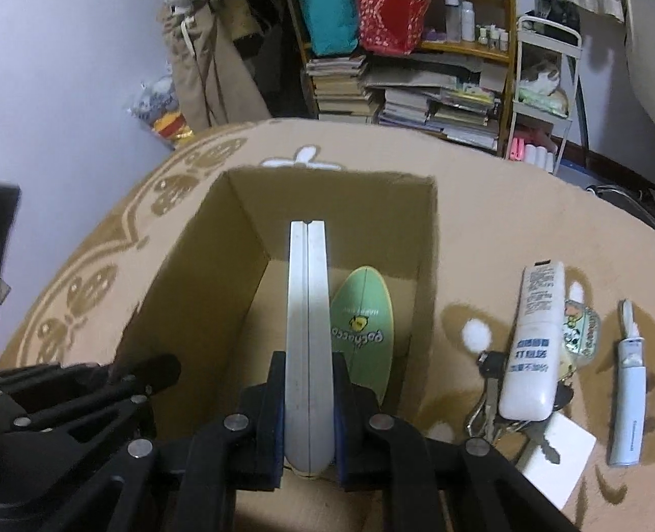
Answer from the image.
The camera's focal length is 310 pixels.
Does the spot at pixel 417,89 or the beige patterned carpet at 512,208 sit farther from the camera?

the spot at pixel 417,89

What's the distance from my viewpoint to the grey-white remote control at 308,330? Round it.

11 cm

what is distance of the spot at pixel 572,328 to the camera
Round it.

19 cm

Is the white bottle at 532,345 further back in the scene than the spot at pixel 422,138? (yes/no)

no

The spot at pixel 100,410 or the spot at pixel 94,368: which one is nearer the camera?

the spot at pixel 100,410

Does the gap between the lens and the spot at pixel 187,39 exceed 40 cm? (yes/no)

yes

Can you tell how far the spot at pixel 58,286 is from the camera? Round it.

35 cm

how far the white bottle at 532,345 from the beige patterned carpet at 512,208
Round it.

18 cm

